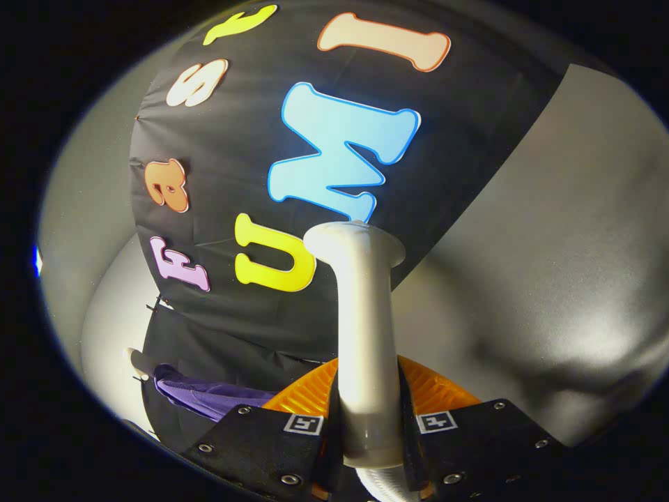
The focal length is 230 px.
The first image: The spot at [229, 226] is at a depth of 682 mm.
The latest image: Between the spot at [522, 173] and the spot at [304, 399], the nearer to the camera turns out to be the spot at [304, 399].
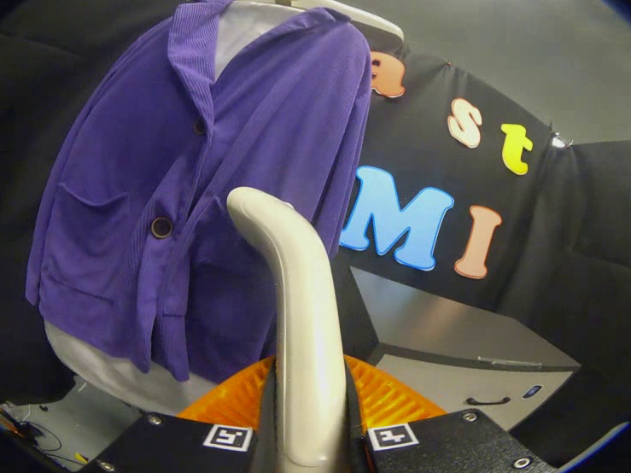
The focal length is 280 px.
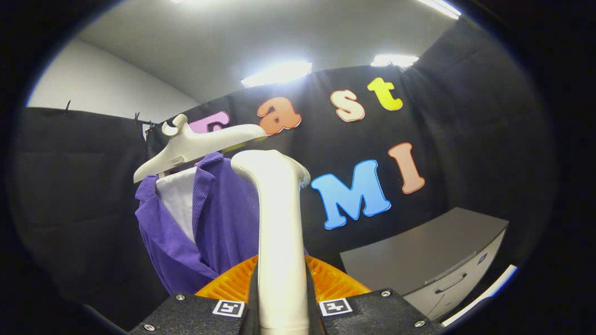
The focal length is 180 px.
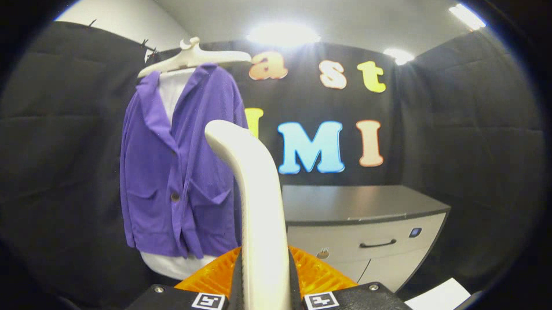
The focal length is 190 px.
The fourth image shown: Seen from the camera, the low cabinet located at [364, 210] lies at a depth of 434 mm.
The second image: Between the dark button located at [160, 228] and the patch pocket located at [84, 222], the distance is 123 mm.
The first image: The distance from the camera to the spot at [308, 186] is 542 mm.
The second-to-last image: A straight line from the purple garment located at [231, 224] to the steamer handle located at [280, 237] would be 224 mm long.
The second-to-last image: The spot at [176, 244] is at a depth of 268 mm.
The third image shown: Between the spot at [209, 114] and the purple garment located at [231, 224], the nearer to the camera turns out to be the purple garment located at [231, 224].
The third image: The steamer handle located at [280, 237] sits 111 mm from the camera.
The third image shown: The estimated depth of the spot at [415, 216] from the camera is 815 mm.
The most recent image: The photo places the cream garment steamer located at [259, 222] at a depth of 111 mm.
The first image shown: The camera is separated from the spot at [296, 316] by 893 mm.
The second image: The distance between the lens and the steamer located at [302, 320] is 118 mm.
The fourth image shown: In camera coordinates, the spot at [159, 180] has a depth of 412 mm.
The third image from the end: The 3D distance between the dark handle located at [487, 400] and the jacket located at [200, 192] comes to 507 mm.
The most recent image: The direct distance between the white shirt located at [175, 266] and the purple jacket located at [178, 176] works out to 306 mm.
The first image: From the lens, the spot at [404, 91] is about 338 mm away.
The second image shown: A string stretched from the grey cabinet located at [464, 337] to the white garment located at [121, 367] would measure 477 mm.
